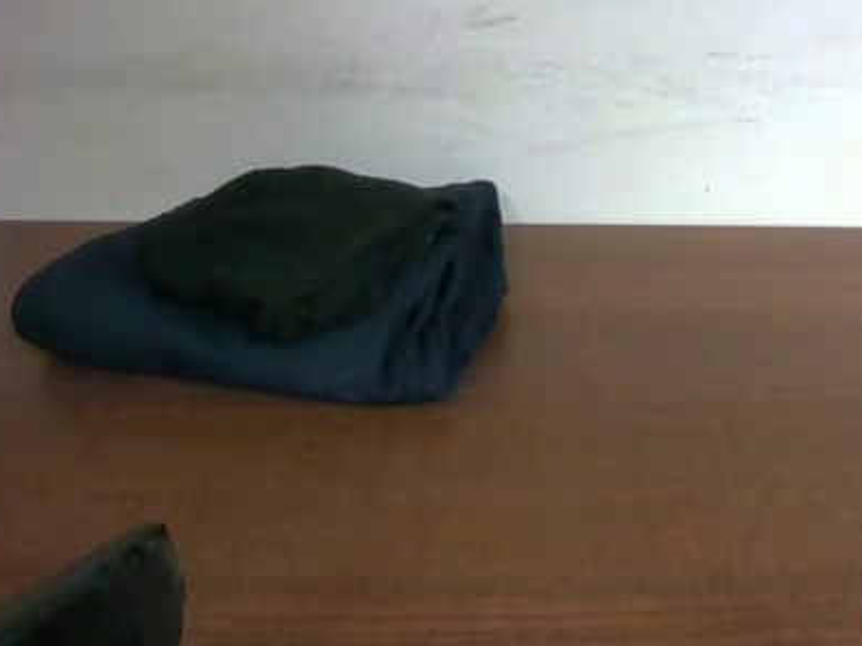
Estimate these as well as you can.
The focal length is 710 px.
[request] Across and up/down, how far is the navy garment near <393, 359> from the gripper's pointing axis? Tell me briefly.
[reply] Shift 7.5 cm left and 12.8 cm down.
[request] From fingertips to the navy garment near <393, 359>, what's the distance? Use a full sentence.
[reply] The Euclidean distance from the gripper fingertips to the navy garment near <393, 359> is 30.9 cm.
